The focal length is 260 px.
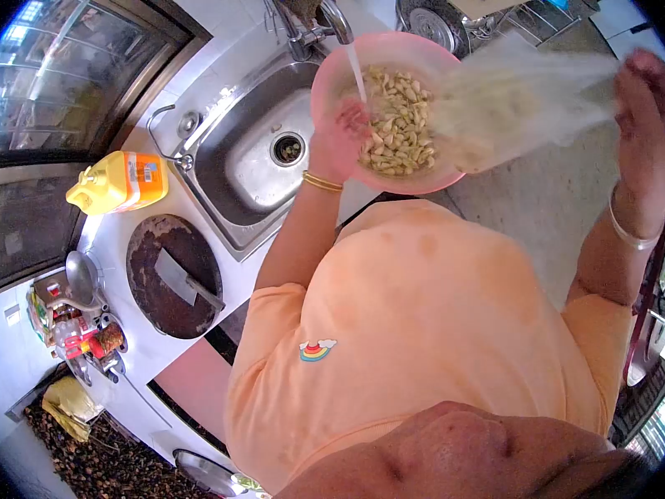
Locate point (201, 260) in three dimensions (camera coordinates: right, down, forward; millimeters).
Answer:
(-342, 28, 605)

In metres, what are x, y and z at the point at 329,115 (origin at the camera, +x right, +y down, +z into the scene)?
(-0.005, -0.217, 0.373)

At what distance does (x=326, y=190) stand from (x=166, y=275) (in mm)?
562

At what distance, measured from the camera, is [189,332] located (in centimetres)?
67.8

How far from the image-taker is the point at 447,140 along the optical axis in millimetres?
220

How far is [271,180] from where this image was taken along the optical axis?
755mm

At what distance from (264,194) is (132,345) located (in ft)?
3.104

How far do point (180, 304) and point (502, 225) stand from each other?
162.9 cm

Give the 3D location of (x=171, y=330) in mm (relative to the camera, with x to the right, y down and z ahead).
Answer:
(-528, 263, 684)

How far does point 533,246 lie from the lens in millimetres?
1138

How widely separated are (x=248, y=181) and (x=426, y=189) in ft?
1.788

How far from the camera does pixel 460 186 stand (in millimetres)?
1333

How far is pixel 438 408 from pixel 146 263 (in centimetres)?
82.6

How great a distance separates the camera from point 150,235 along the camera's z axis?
0.609 meters

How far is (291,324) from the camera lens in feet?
0.890

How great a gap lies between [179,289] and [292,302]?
49.9 cm

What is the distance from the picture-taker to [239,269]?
0.632 meters

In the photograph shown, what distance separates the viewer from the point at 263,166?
29.23 inches
